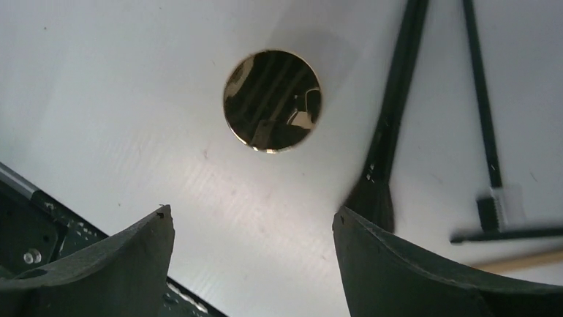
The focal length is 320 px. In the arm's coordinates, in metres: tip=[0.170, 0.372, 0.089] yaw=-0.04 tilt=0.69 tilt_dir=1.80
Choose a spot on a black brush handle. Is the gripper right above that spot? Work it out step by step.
Black brush handle: pixel (481, 111)
Where the gripper would land: (278, 174)
Error right in the image ≈ 0.123 m
Error up in the image ≈ 0.046 m
Image right, in the arm's axes = (cos(yaw), sin(yaw)) = (cos(-0.04), sin(-0.04)) = (0.999, -0.040)
Image up, in the arm's axes = (-sin(yaw), cos(yaw)) = (0.040, 0.999)
Move = error right × image right + error up × image up = 0.123 × (0.999, -0.040) + 0.046 × (0.040, 0.999) = (0.125, 0.041) m
New position = tip + move = (0.170, 0.372) + (0.125, 0.041) = (0.295, 0.413) m
Length of the move = √(0.125² + 0.041²) = 0.132 m
Lined up (within 0.02 m)? 0.132 ≥ 0.02, so no
